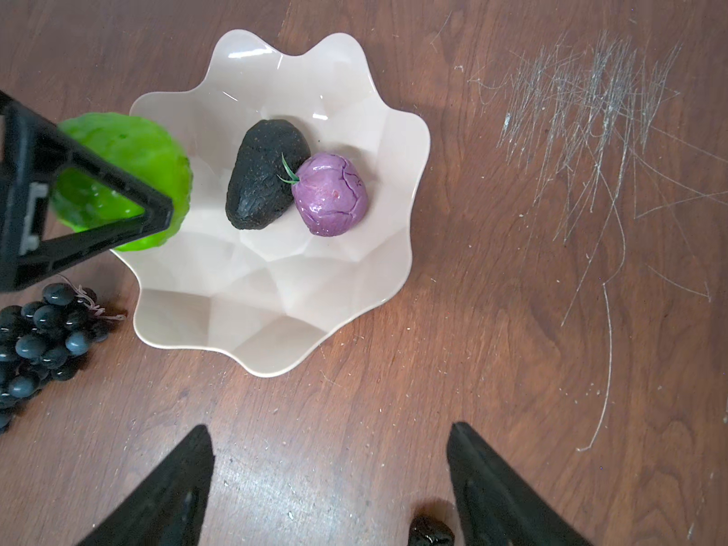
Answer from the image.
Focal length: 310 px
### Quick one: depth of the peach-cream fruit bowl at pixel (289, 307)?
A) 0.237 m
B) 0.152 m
A)

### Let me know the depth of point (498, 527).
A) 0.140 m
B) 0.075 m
B)

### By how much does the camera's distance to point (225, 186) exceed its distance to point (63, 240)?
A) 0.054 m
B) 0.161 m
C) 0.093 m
B)

